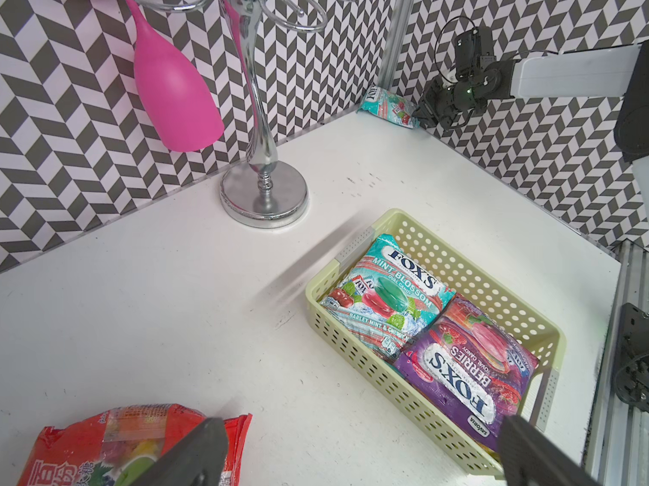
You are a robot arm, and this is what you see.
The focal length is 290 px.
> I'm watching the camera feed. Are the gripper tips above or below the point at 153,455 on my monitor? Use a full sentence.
The gripper tips appear above the point at 153,455 in the photo.
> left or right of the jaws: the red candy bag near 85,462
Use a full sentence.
To grasp the red candy bag near 85,462, the jaws have to slide left.
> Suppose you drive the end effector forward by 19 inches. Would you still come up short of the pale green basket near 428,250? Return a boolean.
false
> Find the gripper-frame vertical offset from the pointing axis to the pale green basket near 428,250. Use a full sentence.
The up/down offset of the pale green basket near 428,250 from the tool axis, in the gripper's frame, is 3.9 inches down.
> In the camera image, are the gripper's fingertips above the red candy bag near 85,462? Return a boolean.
True.
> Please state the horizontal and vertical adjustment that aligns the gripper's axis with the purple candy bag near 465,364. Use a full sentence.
Aligning the claw with the purple candy bag near 465,364 in gripper coordinates takes 5.4 inches right and 6.6 inches down.
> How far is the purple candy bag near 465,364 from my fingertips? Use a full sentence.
The distance separating the purple candy bag near 465,364 from the fingertips is 11.3 inches.
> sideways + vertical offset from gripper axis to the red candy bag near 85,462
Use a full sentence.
The in-plane displacement from the gripper axis to the red candy bag near 85,462 amounts to 8.6 inches left and 6.3 inches down.
